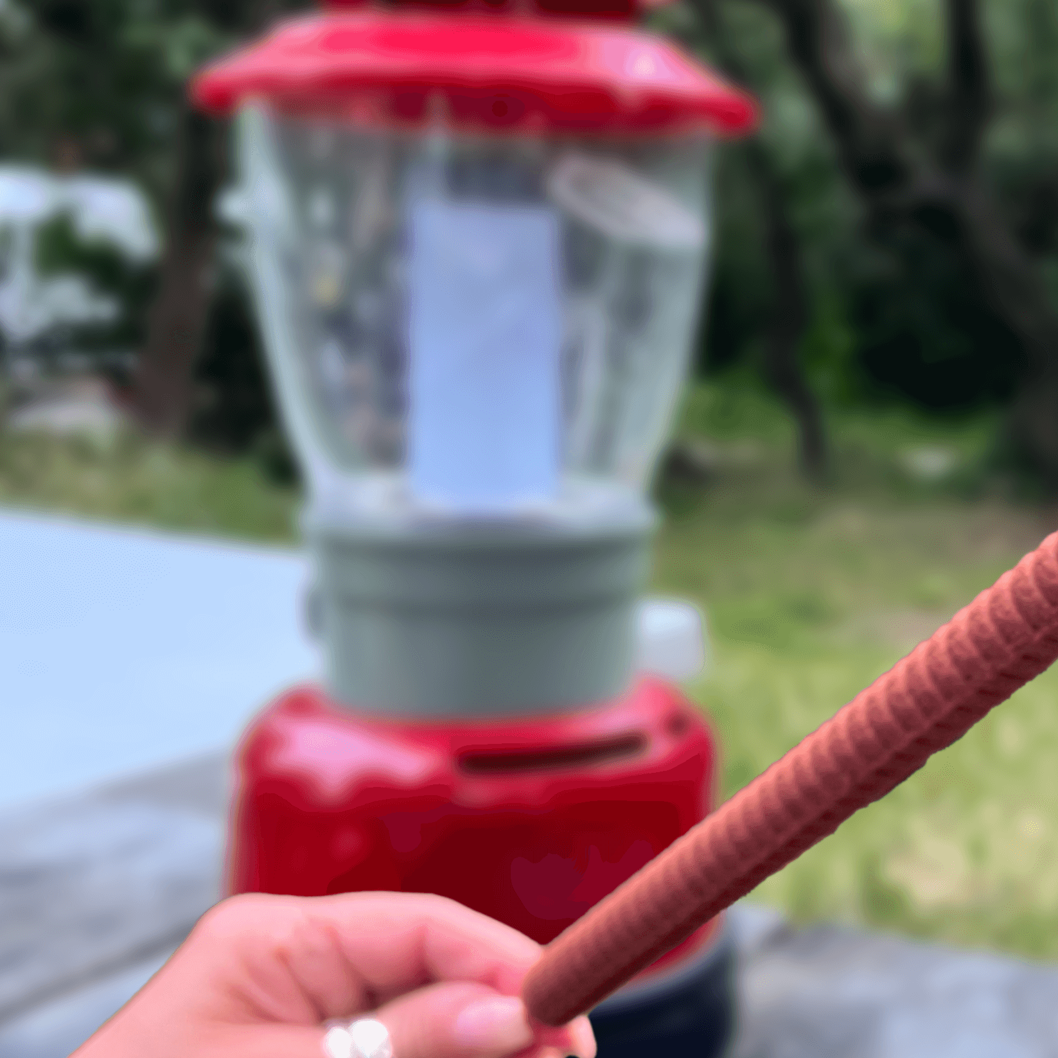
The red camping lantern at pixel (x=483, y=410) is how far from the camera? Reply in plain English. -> I'd estimate 722mm.
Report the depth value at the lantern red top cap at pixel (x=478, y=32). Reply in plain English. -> Estimated at 689mm.
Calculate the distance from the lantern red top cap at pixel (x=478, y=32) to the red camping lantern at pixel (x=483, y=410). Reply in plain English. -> Somewhere around 100mm.
